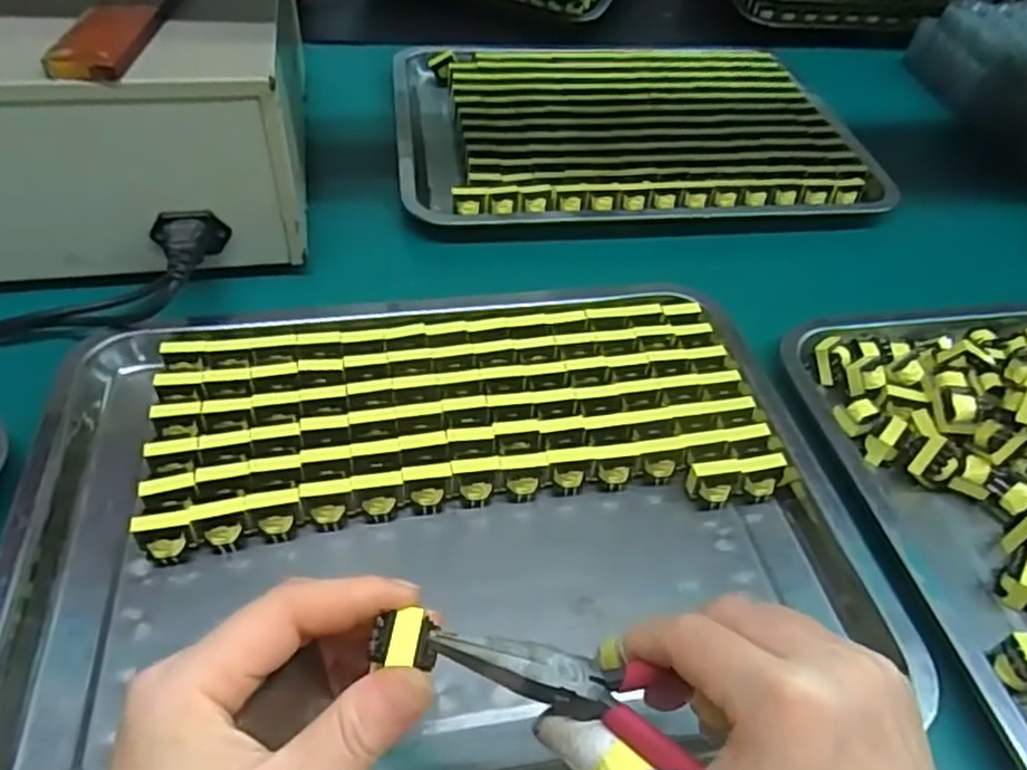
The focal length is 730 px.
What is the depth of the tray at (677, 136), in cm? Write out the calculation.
Opposite edges: (396, 148), (869, 151)
Physical span ≈ 41.5 cm
Span in pixels = √((869 - 396)² + (151 - 148)²) = 473 px
Distance from the camera = focal length × physical span / span in pixels = 730 × 41.5 / 473 = 64.0 cm
